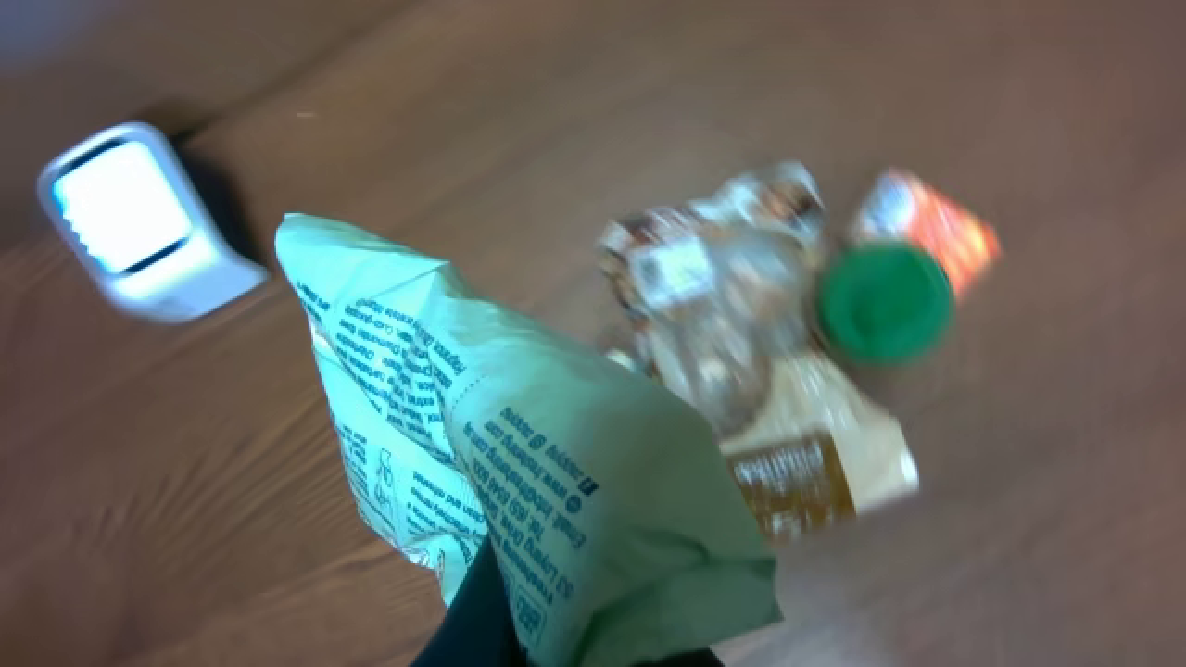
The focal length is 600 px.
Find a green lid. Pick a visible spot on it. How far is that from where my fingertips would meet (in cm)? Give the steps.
Where the fingertips would meet: at (586, 551), depth ≈ 9.5 cm
Green lid: at (883, 306), depth ≈ 31.7 cm
Ahead = object depth - fingertip depth = 31.7 - 9.5 = 22.2 cm
Right of the fingertips ≈ 15.7 cm
Down from the fingertips ≈ -4.8 cm
Total distance = √(ahead² + right² + down²) = √(22.2² + 15.7² + (-4.8)²) = 27.6 cm
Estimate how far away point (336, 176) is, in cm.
47.8
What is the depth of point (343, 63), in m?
0.486
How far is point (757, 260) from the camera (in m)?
0.374
